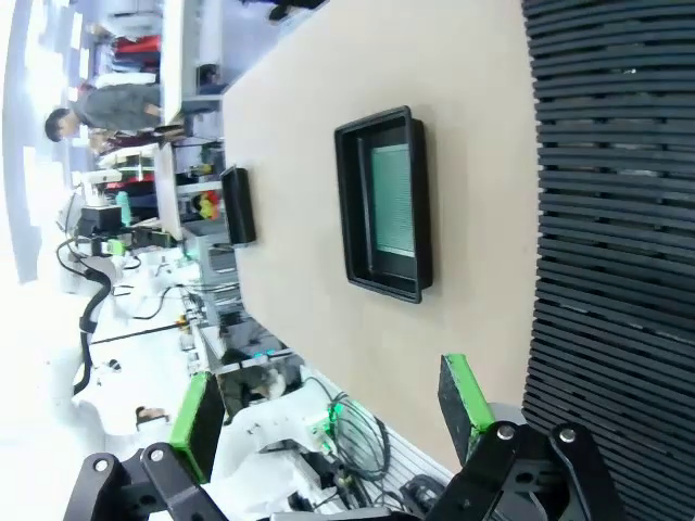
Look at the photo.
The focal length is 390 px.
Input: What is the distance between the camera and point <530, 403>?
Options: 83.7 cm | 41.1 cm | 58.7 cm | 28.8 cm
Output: 28.8 cm
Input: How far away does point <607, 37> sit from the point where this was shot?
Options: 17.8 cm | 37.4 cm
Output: 17.8 cm
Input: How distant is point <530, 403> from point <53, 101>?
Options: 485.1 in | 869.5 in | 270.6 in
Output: 270.6 in
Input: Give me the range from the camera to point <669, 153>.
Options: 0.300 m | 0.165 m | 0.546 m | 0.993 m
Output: 0.165 m
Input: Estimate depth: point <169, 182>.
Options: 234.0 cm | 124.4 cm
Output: 234.0 cm
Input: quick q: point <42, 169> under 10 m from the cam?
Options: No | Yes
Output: Yes
